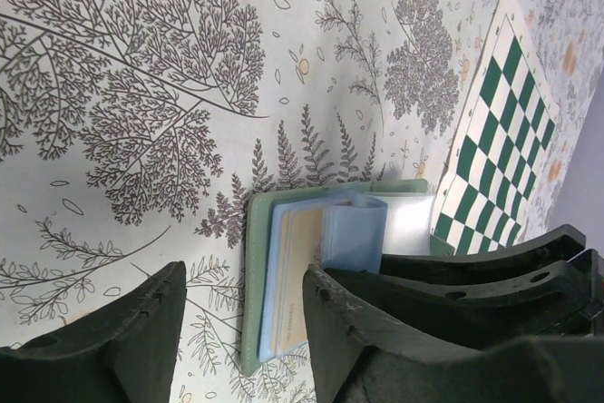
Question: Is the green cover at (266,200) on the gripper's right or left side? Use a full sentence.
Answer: The side of the gripper that the green cover at (266,200) is on is the right.

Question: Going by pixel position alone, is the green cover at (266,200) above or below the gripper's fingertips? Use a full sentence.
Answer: In the photo, the green cover at (266,200) is above the gripper's fingertips.

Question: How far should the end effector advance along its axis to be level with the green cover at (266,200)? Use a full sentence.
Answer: To be level with the green cover at (266,200), the gripper must still advance 5.4 cm.

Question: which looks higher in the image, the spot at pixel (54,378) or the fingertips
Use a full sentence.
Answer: The fingertips are higher in the image.

